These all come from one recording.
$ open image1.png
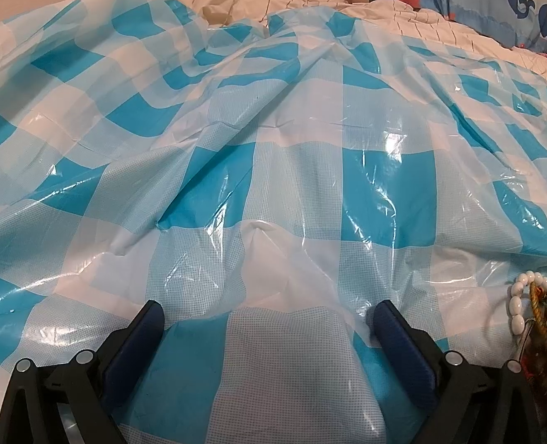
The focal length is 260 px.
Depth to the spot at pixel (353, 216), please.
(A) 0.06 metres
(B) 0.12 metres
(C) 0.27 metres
(B) 0.12 metres
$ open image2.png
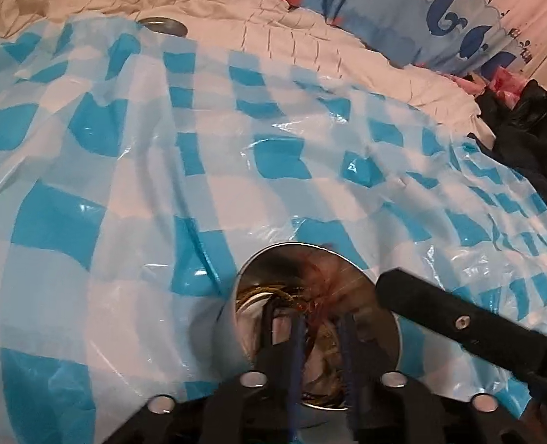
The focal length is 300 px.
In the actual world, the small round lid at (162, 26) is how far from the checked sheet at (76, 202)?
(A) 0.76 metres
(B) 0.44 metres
(B) 0.44 metres
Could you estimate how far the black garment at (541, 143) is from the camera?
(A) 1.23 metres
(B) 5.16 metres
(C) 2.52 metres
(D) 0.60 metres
(D) 0.60 metres
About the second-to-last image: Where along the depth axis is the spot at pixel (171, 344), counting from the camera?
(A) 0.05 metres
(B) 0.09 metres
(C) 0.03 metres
(B) 0.09 metres
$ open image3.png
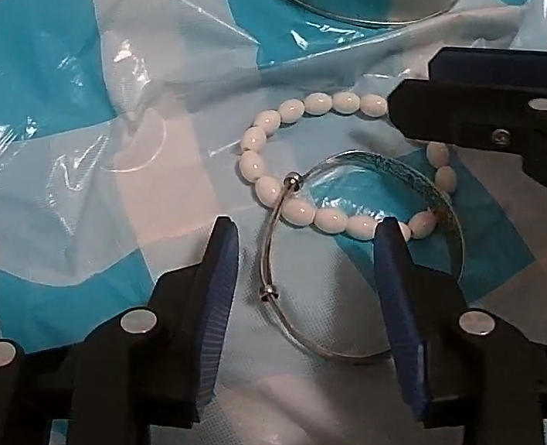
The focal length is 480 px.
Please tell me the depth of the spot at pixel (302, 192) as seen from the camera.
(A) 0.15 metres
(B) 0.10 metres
(A) 0.15 metres
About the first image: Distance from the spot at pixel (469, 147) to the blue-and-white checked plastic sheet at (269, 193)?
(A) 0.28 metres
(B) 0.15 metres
(B) 0.15 metres
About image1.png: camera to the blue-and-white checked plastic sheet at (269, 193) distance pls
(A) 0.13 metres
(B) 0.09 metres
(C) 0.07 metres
(A) 0.13 metres
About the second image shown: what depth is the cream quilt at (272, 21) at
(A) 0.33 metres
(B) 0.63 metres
(B) 0.63 metres
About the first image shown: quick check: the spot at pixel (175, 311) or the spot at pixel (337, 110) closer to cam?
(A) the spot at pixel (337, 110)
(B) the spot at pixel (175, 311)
(B) the spot at pixel (175, 311)
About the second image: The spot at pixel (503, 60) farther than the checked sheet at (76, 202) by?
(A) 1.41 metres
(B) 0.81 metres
(B) 0.81 metres
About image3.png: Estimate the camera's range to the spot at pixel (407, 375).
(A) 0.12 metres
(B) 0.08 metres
(B) 0.08 metres
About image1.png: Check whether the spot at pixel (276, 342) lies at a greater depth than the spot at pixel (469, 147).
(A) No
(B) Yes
(A) No
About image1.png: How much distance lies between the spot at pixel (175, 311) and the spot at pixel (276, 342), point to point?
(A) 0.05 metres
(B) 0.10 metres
(A) 0.05 metres
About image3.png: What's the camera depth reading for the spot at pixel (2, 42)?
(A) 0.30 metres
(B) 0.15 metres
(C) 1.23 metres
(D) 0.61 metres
(B) 0.15 metres
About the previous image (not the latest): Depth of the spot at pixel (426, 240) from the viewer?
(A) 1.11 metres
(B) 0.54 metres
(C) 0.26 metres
(C) 0.26 metres
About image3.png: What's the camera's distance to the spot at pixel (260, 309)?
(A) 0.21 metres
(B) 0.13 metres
(B) 0.13 metres
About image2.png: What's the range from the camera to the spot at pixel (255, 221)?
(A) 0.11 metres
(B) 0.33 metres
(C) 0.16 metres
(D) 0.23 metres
(D) 0.23 metres
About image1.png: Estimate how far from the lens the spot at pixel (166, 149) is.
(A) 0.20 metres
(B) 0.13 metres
(B) 0.13 metres
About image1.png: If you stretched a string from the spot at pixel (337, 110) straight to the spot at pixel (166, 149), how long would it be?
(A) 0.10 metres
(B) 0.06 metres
(A) 0.10 metres
